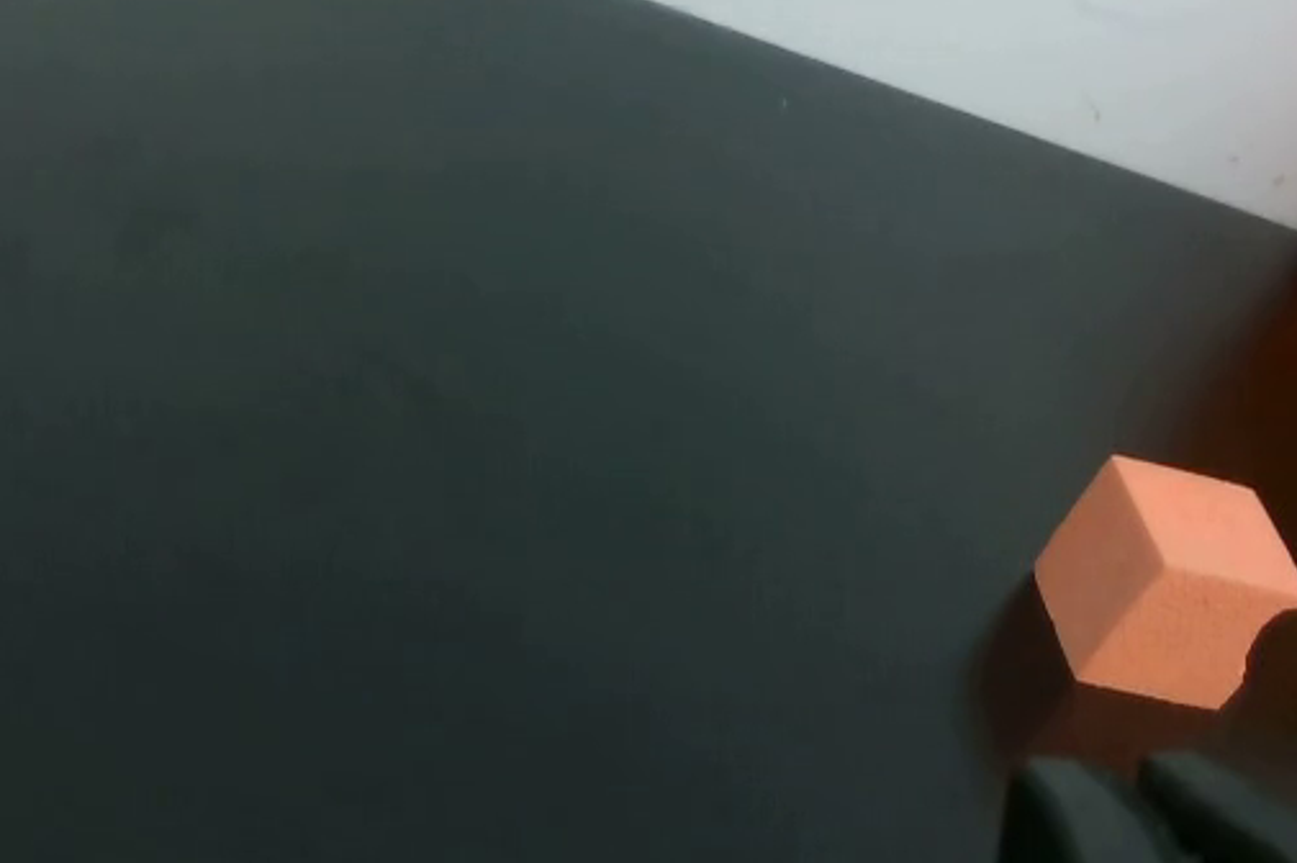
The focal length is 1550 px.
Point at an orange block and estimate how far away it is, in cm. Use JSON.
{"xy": [1167, 581], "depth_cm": 32.3}
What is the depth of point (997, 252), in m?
0.495
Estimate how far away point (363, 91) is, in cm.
44.9
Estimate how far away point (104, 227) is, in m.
0.358
